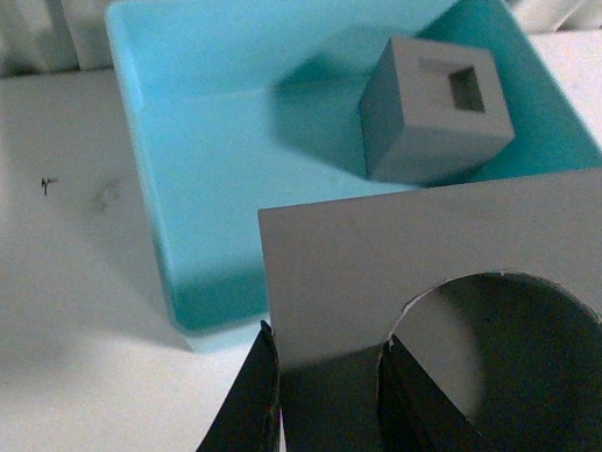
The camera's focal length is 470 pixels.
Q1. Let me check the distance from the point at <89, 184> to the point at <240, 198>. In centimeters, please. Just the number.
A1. 11.9

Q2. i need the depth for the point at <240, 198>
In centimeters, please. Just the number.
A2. 37.4

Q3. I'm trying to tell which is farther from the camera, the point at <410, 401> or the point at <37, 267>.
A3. point at <37, 267>

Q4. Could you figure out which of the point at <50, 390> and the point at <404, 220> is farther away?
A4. point at <50, 390>

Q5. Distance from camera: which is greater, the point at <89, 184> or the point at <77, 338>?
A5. point at <89, 184>

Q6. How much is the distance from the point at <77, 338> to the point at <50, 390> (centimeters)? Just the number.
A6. 3.6

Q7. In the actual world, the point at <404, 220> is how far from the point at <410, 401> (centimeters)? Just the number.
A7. 3.9

